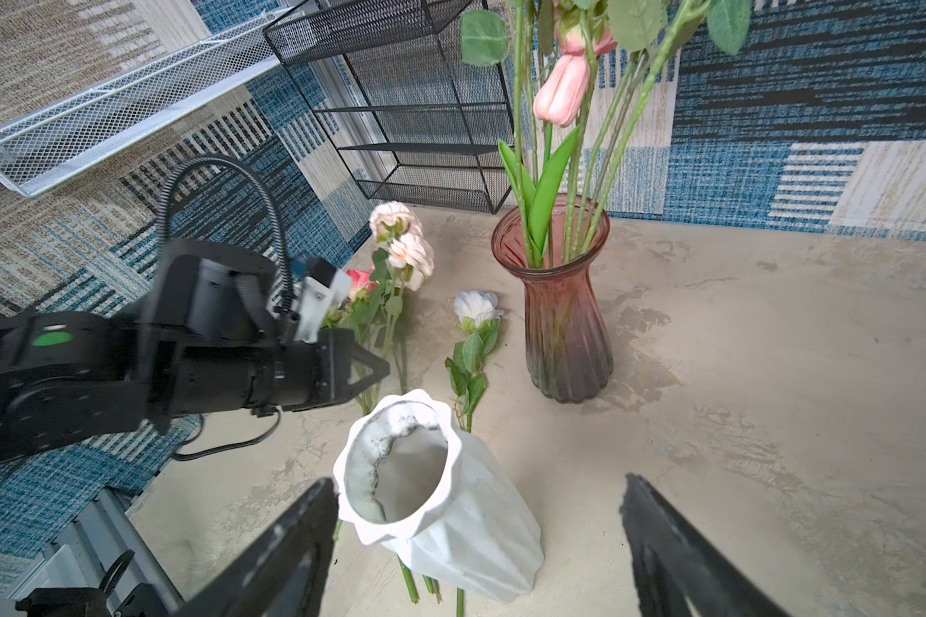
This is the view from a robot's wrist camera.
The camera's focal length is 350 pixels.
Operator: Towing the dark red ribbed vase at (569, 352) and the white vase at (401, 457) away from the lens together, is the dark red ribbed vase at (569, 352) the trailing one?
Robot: no
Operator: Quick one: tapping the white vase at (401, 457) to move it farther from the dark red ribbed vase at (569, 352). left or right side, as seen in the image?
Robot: right
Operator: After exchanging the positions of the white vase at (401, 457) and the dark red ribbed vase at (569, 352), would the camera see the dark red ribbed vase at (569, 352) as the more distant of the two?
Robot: no
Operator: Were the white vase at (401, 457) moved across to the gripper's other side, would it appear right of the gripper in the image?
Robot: yes
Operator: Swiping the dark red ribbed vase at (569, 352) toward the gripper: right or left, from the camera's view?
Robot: left
